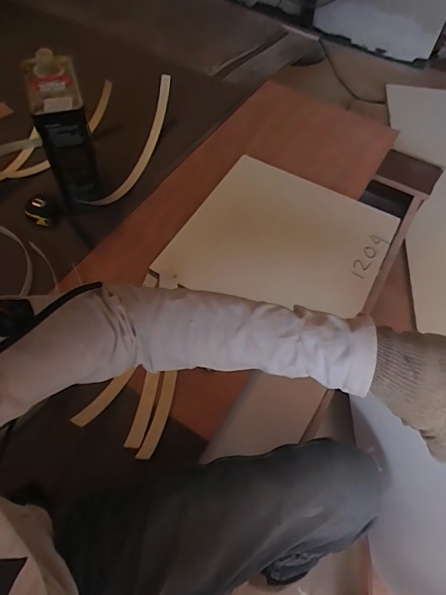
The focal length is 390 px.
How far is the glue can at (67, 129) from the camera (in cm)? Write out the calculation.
Edge pixels: (40, 48), (80, 209)
Real size ≈ 32.8 cm
Size in the image = √((80 - 40)² + (209 - 48)²) = 166 px
Depth = focal length · real size / size in the image = 390 · 32.8 / 166 = 77.1 cm
